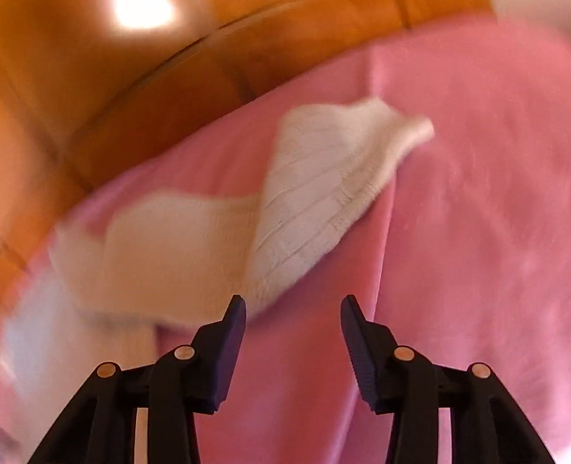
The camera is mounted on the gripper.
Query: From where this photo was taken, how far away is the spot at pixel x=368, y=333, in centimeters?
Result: The spot at pixel x=368, y=333 lies at roughly 8.6 centimeters from the camera.
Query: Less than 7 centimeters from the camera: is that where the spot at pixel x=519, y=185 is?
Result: no
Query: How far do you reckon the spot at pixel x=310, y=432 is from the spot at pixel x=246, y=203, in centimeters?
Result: The distance separating the spot at pixel x=310, y=432 and the spot at pixel x=246, y=203 is roughly 18.4 centimeters.
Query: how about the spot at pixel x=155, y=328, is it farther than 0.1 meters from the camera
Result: yes
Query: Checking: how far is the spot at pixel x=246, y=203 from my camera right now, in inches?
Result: The camera sees the spot at pixel x=246, y=203 at a depth of 9.2 inches.
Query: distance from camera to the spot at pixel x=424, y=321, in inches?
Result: Looking through the camera, the spot at pixel x=424, y=321 is about 5.3 inches away.
